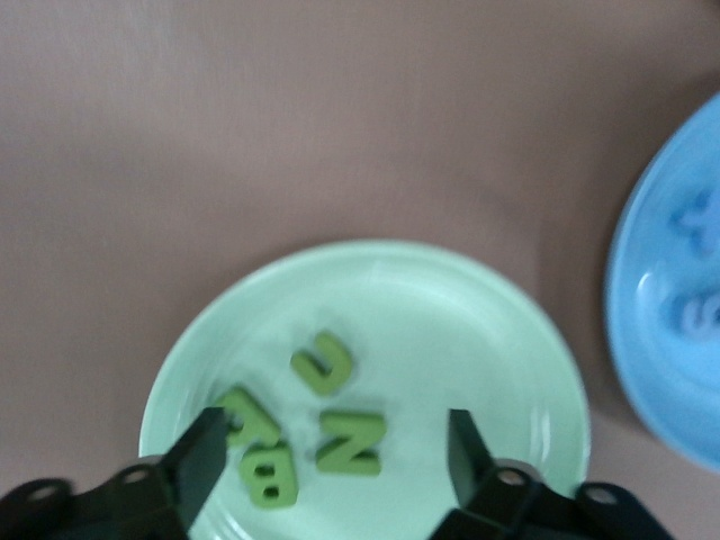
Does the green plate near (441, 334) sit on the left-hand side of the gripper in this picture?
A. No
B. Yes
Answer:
A. No
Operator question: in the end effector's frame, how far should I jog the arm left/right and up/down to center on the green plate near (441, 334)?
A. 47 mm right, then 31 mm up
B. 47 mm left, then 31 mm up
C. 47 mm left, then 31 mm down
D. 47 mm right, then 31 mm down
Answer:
A. 47 mm right, then 31 mm up
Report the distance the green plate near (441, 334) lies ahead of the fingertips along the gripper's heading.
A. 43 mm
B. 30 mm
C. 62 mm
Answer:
A. 43 mm
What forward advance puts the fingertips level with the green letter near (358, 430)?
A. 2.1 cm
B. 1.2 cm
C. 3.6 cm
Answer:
C. 3.6 cm
